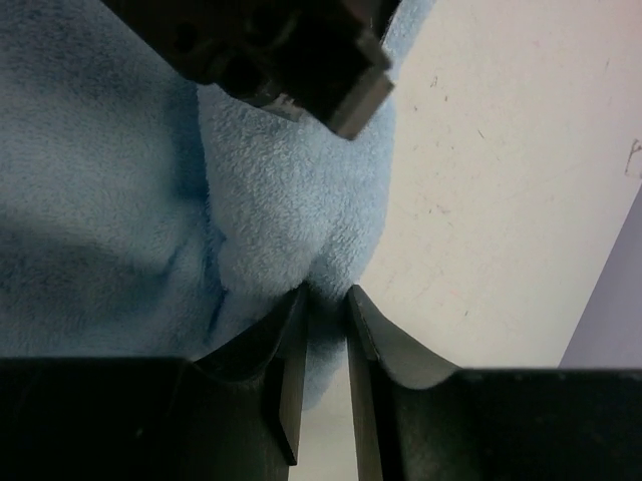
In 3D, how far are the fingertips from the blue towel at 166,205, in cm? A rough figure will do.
7 cm
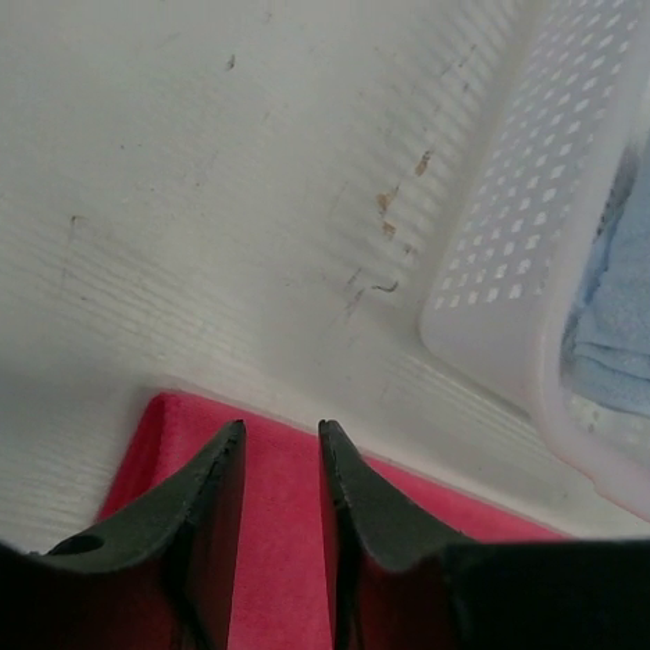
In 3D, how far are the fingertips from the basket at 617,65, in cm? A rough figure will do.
17 cm
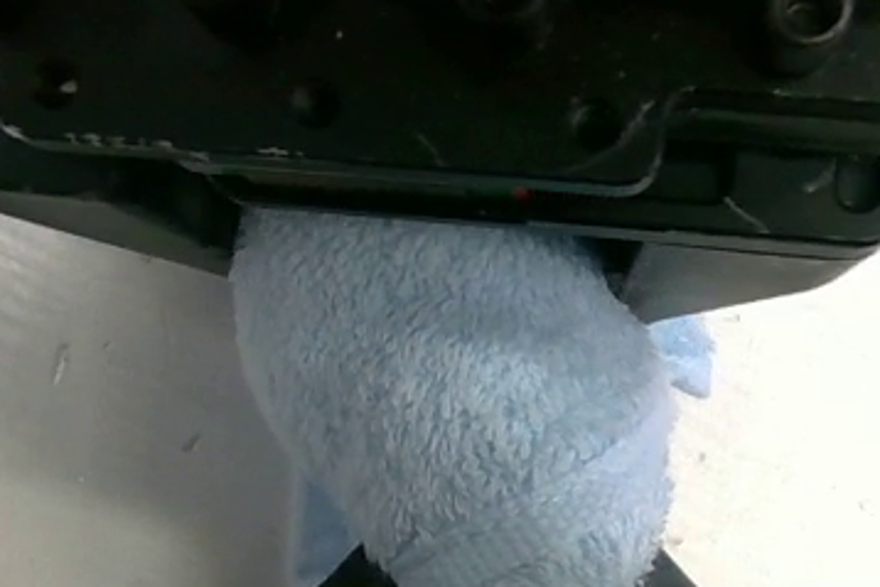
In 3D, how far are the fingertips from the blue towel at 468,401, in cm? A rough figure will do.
6 cm
